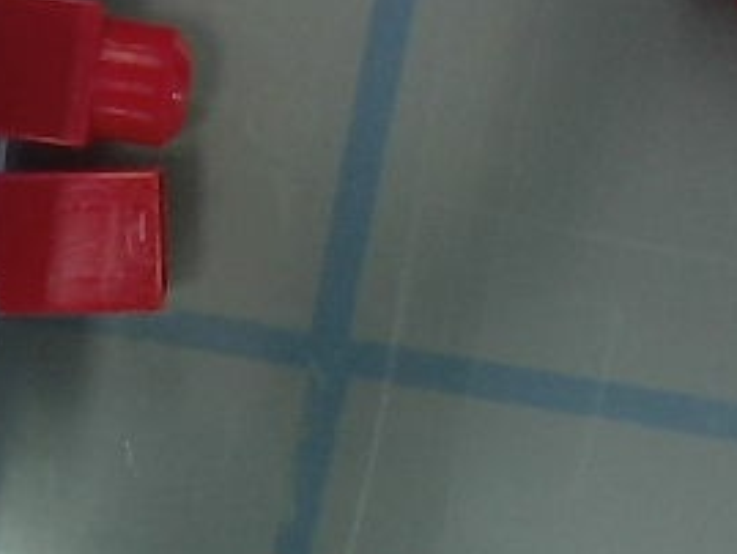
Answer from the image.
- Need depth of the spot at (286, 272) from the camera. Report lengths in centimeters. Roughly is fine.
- 31 cm.
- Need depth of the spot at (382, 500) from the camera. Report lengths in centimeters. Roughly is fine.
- 32 cm.
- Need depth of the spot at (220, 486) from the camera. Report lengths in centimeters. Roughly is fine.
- 32 cm.
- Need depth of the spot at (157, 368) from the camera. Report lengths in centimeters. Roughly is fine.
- 31 cm.
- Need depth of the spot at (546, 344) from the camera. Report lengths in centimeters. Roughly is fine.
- 32 cm.
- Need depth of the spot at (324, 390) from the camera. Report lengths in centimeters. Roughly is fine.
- 32 cm.
